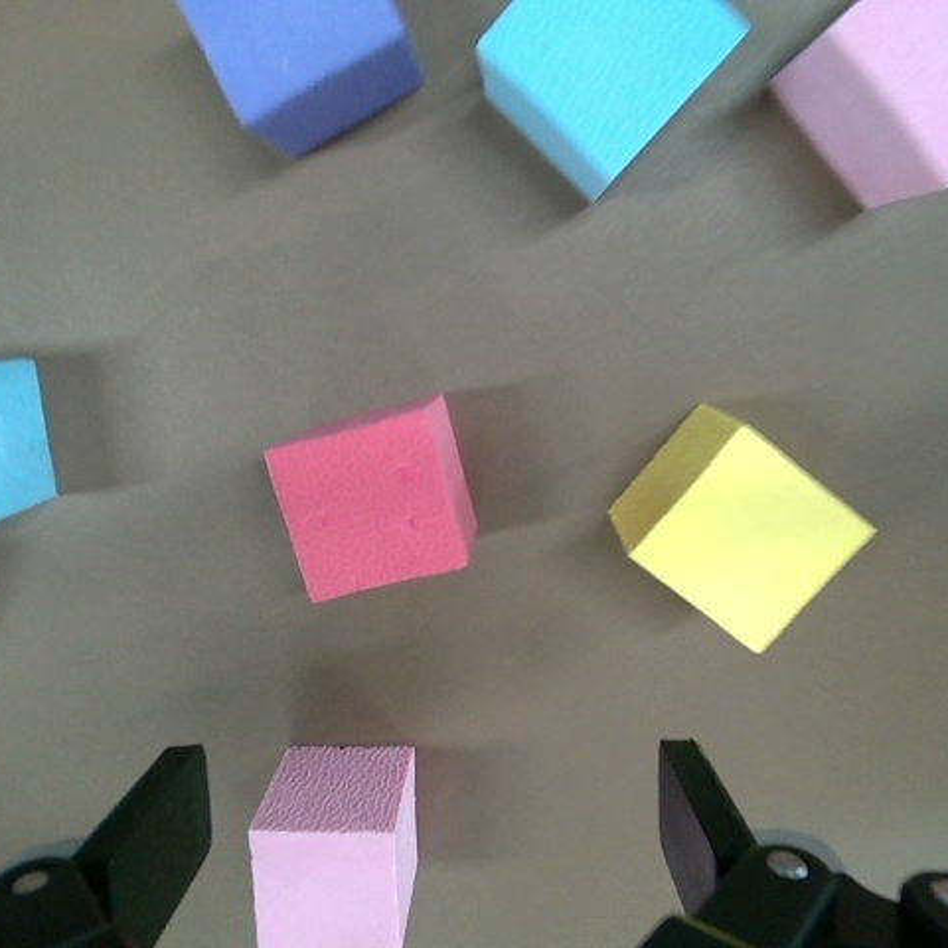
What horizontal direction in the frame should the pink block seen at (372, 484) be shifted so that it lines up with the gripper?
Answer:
right
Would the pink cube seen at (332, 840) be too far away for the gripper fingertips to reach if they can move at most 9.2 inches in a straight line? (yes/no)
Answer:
no
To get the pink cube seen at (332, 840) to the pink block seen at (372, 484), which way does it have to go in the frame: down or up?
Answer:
up
